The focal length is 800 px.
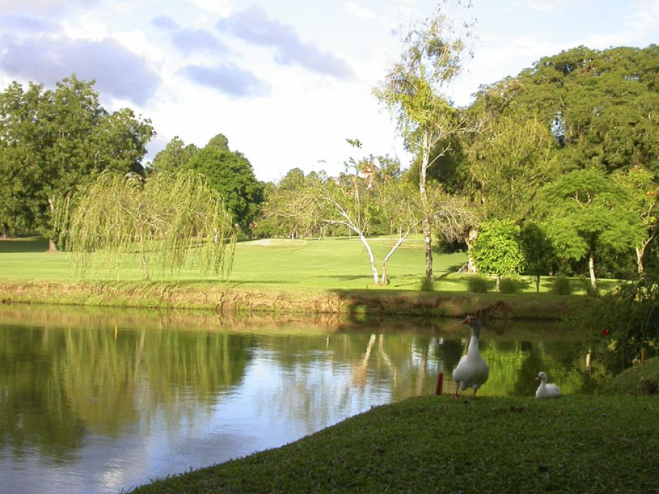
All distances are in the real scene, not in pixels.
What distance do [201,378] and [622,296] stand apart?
11536 millimetres

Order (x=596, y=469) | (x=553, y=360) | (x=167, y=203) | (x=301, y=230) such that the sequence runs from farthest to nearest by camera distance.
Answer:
(x=301, y=230)
(x=167, y=203)
(x=553, y=360)
(x=596, y=469)

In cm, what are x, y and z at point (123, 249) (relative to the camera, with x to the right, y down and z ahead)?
(-886, 9, 3431)

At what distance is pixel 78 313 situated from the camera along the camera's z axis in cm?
3301

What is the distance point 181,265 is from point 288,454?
26281 mm

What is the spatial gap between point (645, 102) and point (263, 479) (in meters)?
48.5

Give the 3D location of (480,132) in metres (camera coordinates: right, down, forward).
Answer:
(8.68, -6.58, 46.04)

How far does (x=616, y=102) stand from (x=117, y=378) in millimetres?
42182

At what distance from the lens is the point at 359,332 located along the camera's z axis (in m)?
29.5

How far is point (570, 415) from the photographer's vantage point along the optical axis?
11069 millimetres

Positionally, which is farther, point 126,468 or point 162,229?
point 162,229

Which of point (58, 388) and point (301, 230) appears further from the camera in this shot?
point (301, 230)

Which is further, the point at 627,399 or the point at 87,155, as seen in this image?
the point at 87,155

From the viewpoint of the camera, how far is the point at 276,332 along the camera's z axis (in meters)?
29.1

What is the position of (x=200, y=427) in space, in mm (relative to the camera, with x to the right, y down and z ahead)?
(-2398, 3367, 14881)

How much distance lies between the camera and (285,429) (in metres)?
15.1

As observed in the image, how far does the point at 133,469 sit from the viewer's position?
40.0 ft

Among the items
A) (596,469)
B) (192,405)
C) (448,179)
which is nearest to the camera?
(596,469)

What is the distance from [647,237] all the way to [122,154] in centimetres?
4849

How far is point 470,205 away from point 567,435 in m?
37.7

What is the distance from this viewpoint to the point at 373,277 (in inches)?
1780

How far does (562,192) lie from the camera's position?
42.2 metres

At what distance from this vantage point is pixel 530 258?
130 feet
